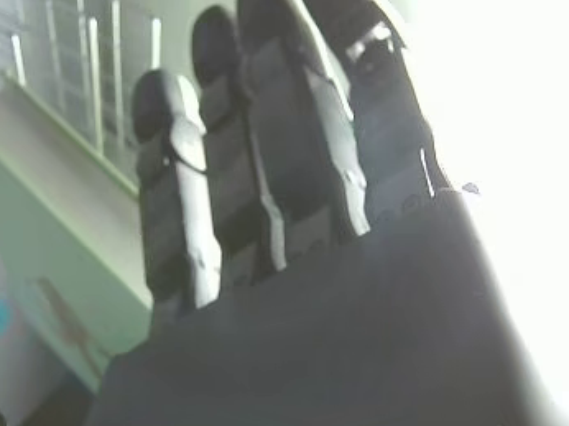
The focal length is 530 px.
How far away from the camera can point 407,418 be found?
63 millimetres

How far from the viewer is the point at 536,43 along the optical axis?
374 millimetres

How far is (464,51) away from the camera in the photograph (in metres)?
0.39

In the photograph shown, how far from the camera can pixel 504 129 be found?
1.389 ft

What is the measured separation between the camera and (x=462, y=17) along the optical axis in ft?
1.22

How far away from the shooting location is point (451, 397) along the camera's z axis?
61 millimetres

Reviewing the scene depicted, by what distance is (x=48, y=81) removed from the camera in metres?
0.40

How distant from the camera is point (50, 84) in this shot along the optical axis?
408mm
